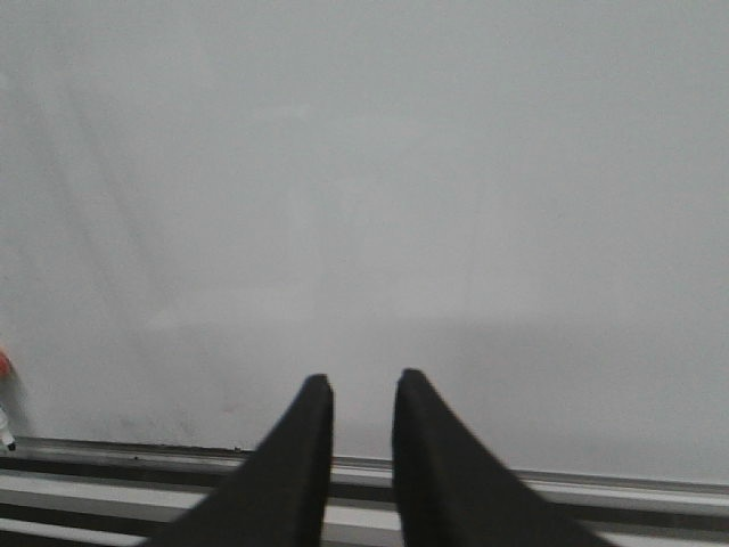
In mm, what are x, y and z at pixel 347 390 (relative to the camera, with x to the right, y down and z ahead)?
(-12, 73, 319)

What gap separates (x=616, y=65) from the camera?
0.690ft

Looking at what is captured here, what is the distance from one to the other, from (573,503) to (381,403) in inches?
4.64

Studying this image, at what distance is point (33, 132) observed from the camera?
0.30 meters

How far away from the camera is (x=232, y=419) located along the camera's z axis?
355 millimetres

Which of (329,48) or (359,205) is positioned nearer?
(329,48)

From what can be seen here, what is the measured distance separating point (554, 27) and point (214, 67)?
14.6cm

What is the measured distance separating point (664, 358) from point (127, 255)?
0.28 meters

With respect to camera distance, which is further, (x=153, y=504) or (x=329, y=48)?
(x=153, y=504)

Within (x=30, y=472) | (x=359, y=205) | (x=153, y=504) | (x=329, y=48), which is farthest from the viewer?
(x=30, y=472)

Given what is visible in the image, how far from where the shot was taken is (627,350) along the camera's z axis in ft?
0.86

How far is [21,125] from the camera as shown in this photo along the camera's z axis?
298mm

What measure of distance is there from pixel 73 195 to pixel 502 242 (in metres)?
0.23

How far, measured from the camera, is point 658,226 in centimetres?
23.3

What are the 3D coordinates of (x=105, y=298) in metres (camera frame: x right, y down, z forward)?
(-0.157, 0.022, 0.335)

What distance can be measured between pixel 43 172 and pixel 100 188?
0.116ft

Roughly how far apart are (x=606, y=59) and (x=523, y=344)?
0.439 ft

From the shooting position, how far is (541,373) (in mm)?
280

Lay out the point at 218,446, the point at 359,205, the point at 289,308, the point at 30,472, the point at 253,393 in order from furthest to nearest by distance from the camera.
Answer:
the point at 30,472 → the point at 218,446 → the point at 253,393 → the point at 289,308 → the point at 359,205

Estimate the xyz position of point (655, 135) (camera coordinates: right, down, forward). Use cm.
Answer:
(11.1, -4.9, 21.7)

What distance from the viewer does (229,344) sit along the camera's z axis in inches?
12.84

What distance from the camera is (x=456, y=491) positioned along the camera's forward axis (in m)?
0.07

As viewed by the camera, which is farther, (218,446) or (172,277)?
(218,446)
